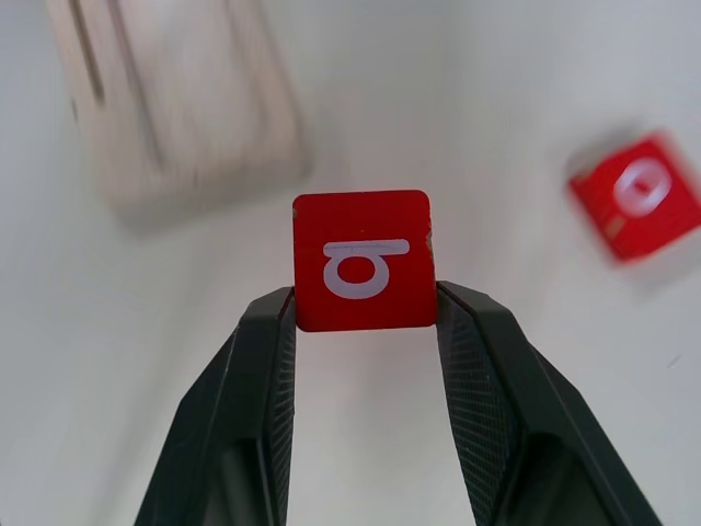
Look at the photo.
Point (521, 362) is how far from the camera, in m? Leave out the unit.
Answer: 0.066
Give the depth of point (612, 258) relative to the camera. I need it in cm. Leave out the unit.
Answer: 13.8
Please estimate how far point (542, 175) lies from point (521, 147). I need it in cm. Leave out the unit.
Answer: 1.2
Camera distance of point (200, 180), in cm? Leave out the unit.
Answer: 13.8
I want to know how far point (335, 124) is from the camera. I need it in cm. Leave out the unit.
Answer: 14.4
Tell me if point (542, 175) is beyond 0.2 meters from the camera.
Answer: Nope
